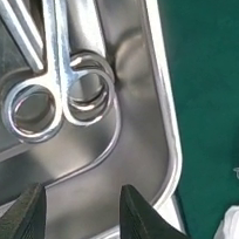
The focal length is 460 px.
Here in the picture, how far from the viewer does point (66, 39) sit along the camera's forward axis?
0.188m

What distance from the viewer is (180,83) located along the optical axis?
0.743 ft

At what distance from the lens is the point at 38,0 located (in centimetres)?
17.9

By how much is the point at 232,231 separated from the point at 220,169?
0.155 ft

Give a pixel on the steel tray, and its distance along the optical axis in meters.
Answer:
[153,83], 0.175 meters

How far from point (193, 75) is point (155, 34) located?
0.233 ft

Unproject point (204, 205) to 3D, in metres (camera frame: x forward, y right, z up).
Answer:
(0.273, 0.050, -0.051)

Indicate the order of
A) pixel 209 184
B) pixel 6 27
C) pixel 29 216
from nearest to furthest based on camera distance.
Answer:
pixel 29 216
pixel 6 27
pixel 209 184

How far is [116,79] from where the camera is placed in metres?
0.212

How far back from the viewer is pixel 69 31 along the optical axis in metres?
0.191

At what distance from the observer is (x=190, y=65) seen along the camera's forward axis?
0.224m

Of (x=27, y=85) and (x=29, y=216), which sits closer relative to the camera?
(x=29, y=216)

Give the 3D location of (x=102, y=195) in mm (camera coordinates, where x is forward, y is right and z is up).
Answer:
(223, -9, -37)

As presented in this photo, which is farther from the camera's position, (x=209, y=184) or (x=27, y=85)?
(x=209, y=184)

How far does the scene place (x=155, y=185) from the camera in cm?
20.4

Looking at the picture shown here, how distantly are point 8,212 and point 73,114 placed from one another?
9.6 centimetres

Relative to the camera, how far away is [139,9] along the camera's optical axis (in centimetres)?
15.7
